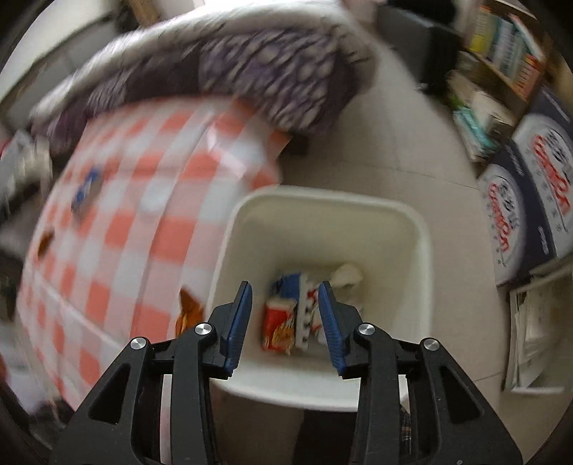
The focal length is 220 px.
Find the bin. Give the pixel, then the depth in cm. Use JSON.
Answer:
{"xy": [322, 215], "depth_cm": 26.7}

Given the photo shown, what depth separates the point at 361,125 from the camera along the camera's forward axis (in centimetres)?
68.2

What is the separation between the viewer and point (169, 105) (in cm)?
39.4

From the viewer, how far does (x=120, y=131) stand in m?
0.377

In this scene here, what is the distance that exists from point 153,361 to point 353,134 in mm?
762

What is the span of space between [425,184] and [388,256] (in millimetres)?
424

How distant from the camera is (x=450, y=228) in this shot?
0.502 m

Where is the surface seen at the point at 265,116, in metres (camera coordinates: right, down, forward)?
(-0.046, -0.257, 0.430)

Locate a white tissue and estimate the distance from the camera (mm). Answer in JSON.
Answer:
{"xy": [346, 275], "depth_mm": 400}

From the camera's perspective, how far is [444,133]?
2.150 ft

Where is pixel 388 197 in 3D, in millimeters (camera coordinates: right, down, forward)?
(278, -102, 556)

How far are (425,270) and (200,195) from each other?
28.8 cm

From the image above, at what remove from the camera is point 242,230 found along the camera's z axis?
264 mm

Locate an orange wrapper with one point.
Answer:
(188, 313)

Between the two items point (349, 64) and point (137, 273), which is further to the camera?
point (349, 64)

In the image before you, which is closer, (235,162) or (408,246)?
(408,246)

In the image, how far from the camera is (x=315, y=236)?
311 mm

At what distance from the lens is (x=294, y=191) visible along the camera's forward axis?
0.844 feet

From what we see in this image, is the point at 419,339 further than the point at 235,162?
No

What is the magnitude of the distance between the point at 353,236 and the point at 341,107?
1.097ft
